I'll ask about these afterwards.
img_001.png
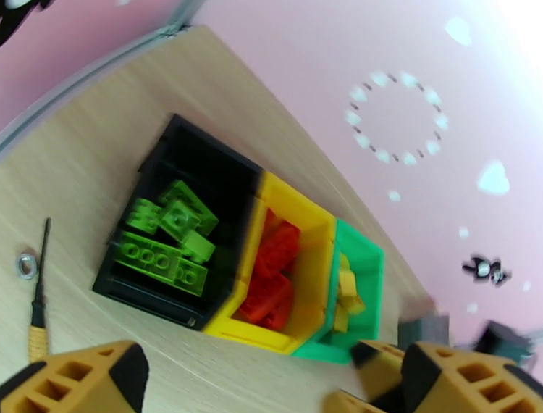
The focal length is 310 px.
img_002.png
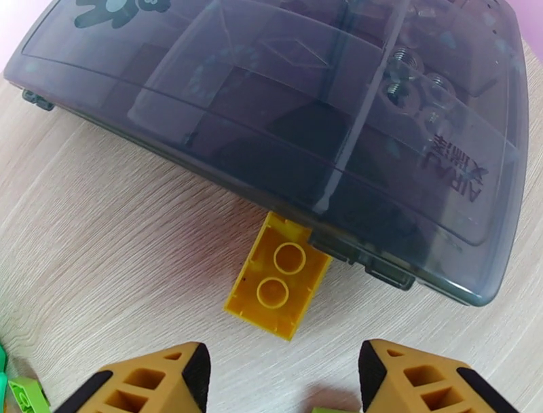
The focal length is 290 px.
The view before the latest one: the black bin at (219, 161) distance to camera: 322 millimeters.
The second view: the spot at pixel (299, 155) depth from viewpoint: 82 millimeters.
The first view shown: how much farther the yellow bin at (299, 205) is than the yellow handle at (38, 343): 183 millimeters.
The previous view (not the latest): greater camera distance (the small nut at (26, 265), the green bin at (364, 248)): The green bin.
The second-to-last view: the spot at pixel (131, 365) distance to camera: 77 millimeters.
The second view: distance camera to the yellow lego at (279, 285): 116 millimeters.
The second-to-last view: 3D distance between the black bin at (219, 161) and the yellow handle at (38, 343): 265 millimeters.
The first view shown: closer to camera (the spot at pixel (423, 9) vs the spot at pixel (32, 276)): The spot at pixel (32, 276).
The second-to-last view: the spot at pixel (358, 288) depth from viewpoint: 444 millimeters.
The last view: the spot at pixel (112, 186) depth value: 141 millimeters.
